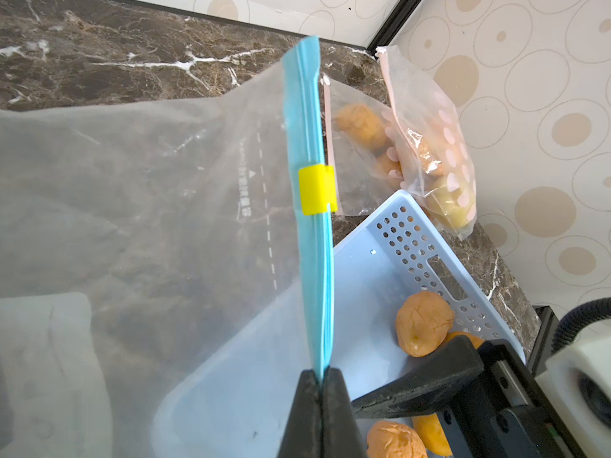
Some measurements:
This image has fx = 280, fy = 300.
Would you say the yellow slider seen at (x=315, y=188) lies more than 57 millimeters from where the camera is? Yep
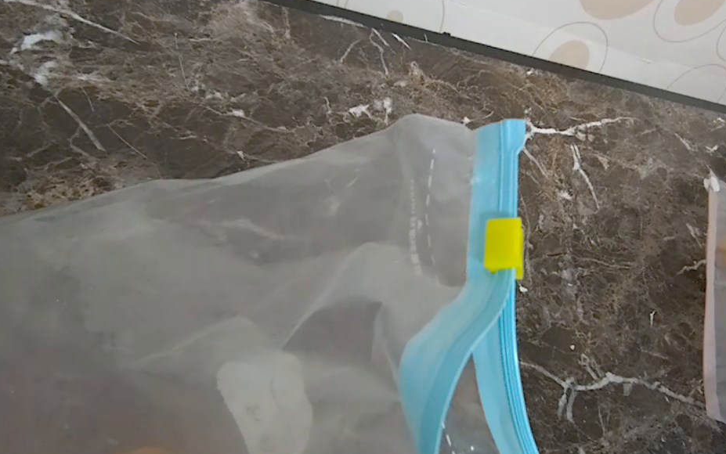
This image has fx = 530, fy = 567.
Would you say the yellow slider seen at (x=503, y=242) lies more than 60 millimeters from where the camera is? Yep
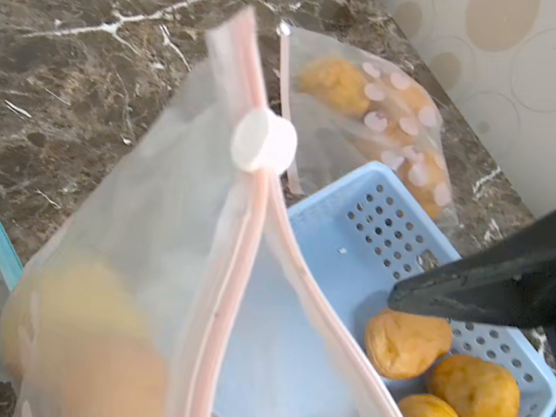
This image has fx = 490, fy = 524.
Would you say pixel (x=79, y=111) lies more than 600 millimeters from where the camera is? Nope
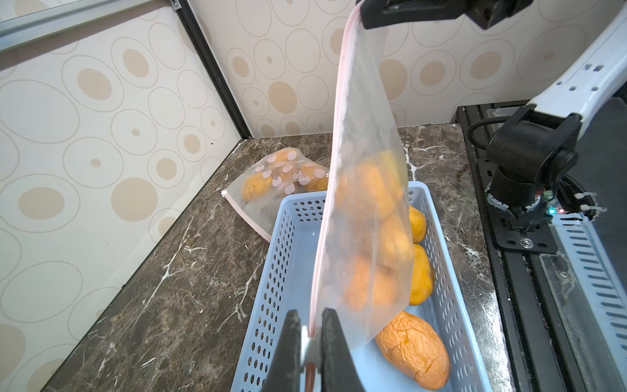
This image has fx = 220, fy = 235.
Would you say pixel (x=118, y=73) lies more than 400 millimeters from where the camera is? Yep
